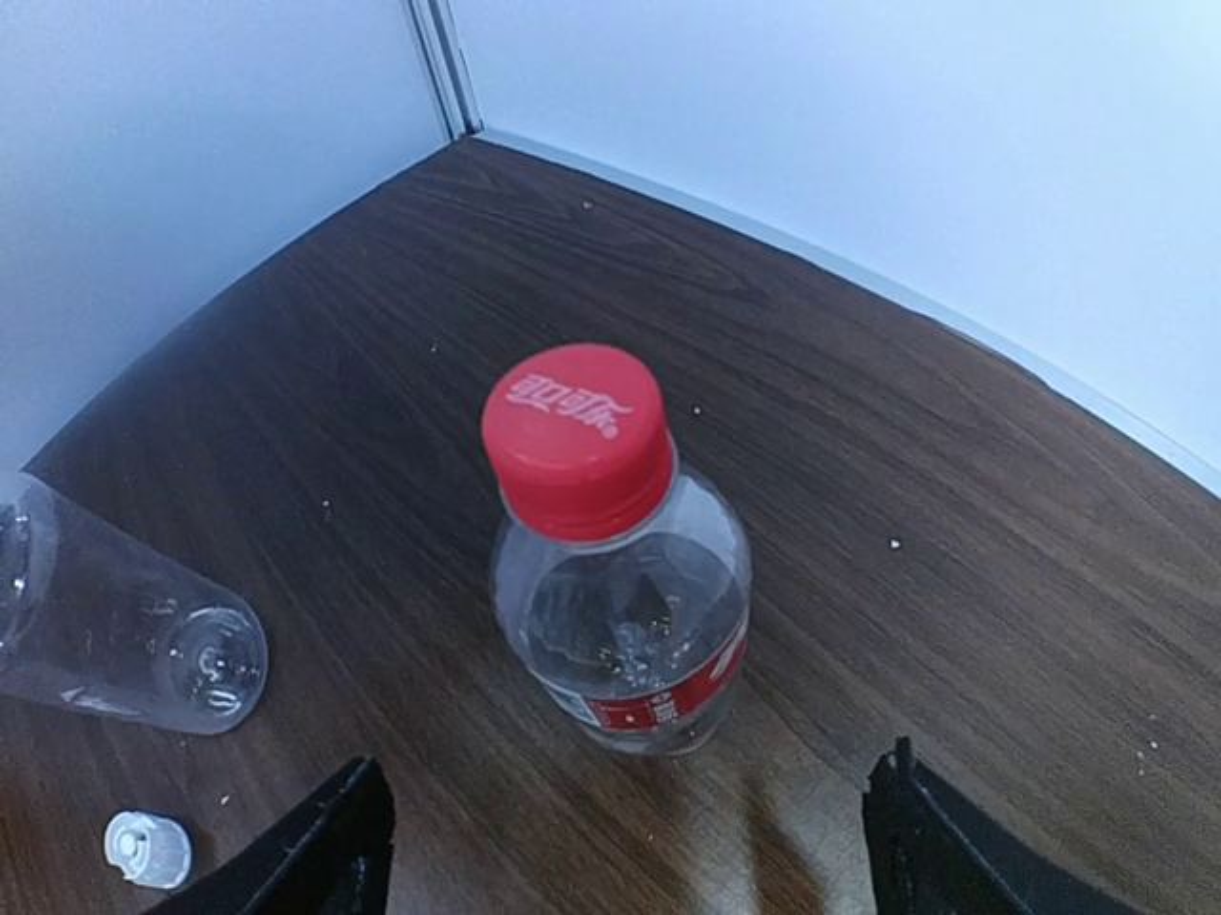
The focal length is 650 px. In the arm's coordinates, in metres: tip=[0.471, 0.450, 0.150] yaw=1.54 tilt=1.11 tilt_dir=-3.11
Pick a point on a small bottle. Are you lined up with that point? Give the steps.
Small bottle: at (620, 563)
Spot straight below the gripper: (680, 854)
Error right in the image ~ -0.001 m
Error up in the image ~ 0.043 m
Image right, in the arm's axes = (cos(yaw), sin(yaw)) = (cos(1.54), sin(1.54)) = (0.031, 1.000)
Image up, in the arm's axes = (-sin(yaw), cos(yaw)) = (-1.000, 0.031)
Move = error right * image right + error up * image up = -0.001 * (0.031, 1.000) + 0.043 * (-1.000, 0.031) = (-0.043, 0.000) m
Goal = tip + move = (0.471, 0.450) + (-0.043, 0.000) = (0.428, 0.450) m
Length of the move = sqrt((-0.043)**2 + 0.000**2) = 0.043 m
Lined up (within 0.02 m)? 0.043 >= 0.02, so no
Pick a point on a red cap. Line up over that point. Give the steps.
Red cap: at (579, 447)
Spot straight below the gripper: (680, 854)
Error right in the image ~ -0.003 m
Error up in the image ~ 0.045 m
Image right, in the arm's axes = (cos(yaw), sin(yaw)) = (cos(1.54), sin(1.54)) = (0.031, 1.000)
Image up, in the arm's axes = (-sin(yaw), cos(yaw)) = (-1.000, 0.031)
Move = error right * image right + error up * image up = -0.003 * (0.031, 1.000) + 0.045 * (-1.000, 0.031) = (-0.045, -0.002) m
Goal = tip + move = (0.471, 0.450) + (-0.045, -0.002) = (0.426, 0.448) m
Length of the move = sqrt((-0.045)**2 + (-0.002)**2) = 0.045 m
Already lined up (within 0.02 m)? 0.045 >= 0.02, so no
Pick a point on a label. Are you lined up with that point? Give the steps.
Label: at (641, 713)
Spot straight below the gripper: (680, 854)
Error right in the image ~ -0.003 m
Error up in the image ~ 0.028 m
Image right, in the arm's axes = (cos(yaw), sin(yaw)) = (cos(1.54), sin(1.54)) = (0.031, 1.000)
Image up, in the arm's axes = (-sin(yaw), cos(yaw)) = (-1.000, 0.031)
Move = error right * image right + error up * image up = -0.003 * (0.031, 1.000) + 0.028 * (-1.000, 0.031) = (-0.028, -0.002) m
Goal = tip + move = (0.471, 0.450) + (-0.028, -0.002) = (0.443, 0.448) m
Length of the move = sqrt((-0.028)**2 + (-0.002)**2) = 0.028 m
Lined up (within 0.02 m)? 0.028 >= 0.02, so no
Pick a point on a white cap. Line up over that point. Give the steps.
White cap: at (145, 847)
Spot straight below the gripper: (680, 854)
Error right in the image ~ -0.213 m
Error up in the image ~ -0.026 m
Image right, in the arm's axes = (cos(yaw), sin(yaw)) = (cos(1.54), sin(1.54)) = (0.031, 1.000)
Image up, in the arm's axes = (-sin(yaw), cos(yaw)) = (-1.000, 0.031)
Move = error right * image right + error up * image up = -0.213 * (0.031, 1.000) + (-0.026) * (-1.000, 0.031) = (0.019, -0.214) m
Goal = tip + move = (0.471, 0.450) + (0.019, -0.214) = (0.490, 0.236) m
Length of the move = sqrt(0.019**2 + (-0.214)**2) = 0.215 m
Already lined up (within 0.02 m)? 0.215 >= 0.02, so no
